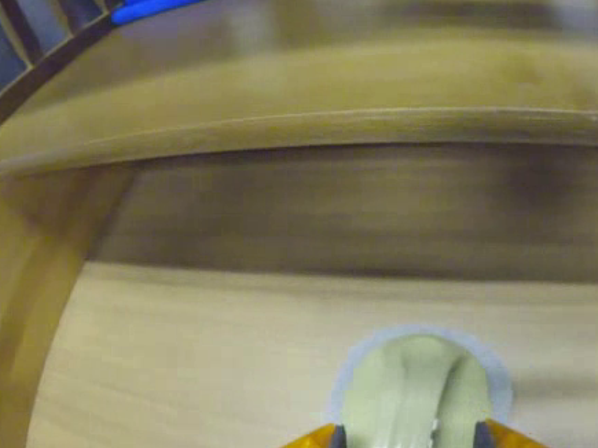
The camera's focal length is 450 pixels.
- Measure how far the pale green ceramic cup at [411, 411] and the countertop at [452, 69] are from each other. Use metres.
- 0.131 metres
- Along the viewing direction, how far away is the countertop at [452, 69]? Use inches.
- I'd estimate 5.2 inches.
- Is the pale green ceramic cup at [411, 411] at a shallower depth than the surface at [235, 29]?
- Yes
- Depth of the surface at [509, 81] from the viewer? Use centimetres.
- Around 12.1 centimetres.
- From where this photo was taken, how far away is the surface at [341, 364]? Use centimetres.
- It's about 19.9 centimetres away.
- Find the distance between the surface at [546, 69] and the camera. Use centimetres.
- 12.1 centimetres, roughly.
